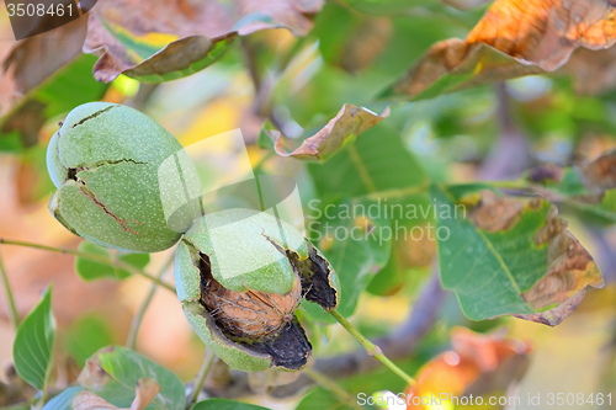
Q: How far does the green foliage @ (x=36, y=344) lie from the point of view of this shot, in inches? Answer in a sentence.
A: The distance from the camera to the green foliage @ (x=36, y=344) comes out to 9.2 in.
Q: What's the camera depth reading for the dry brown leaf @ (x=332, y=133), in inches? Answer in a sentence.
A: The dry brown leaf @ (x=332, y=133) is at a depth of 8.3 in.
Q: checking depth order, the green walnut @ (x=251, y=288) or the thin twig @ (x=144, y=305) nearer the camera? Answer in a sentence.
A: In the comparison between the green walnut @ (x=251, y=288) and the thin twig @ (x=144, y=305), the closer to the camera is the green walnut.
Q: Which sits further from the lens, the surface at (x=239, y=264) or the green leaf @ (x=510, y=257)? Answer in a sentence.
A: Of the pair the green leaf @ (x=510, y=257) and the surface at (x=239, y=264), the one farther out is the green leaf @ (x=510, y=257).
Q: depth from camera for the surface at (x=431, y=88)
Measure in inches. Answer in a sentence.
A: The camera depth at the surface at (x=431, y=88) is 9.9 in.
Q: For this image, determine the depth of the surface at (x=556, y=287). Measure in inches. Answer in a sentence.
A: The surface at (x=556, y=287) lies at roughly 8.8 in from the camera.
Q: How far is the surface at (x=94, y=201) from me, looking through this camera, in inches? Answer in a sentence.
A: From the viewpoint of this photo, the surface at (x=94, y=201) is 7.7 in away.
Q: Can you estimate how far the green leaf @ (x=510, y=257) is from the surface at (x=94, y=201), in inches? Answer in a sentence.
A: The segment joining the surface at (x=94, y=201) and the green leaf @ (x=510, y=257) has a length of 5.5 in.
